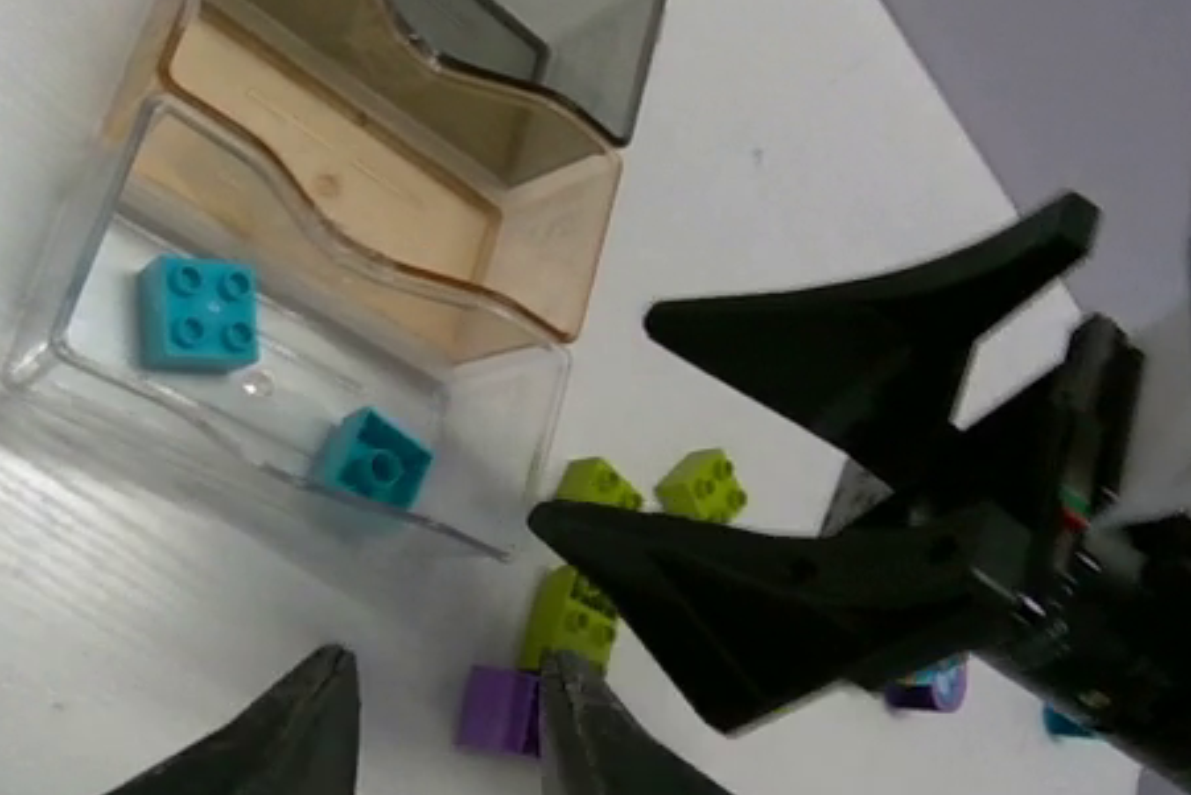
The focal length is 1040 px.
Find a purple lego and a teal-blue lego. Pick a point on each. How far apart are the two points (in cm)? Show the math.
Purple lego: pixel (489, 722), depth ~ 11.0 cm
Teal-blue lego: pixel (196, 299), depth ~ 32.5 cm
Gap in the image plane ~ 13.3 cm
Depth gap = 32.5 - 11.0 = 21.5 cm
Straight-line distance = sqrt(gap in the image plane**2 + depth gap**2) = sqrt(13.3**2 + 21.5**2) = 25.3 cm
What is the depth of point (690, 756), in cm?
49.0
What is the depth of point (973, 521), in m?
0.20
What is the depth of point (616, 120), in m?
0.39
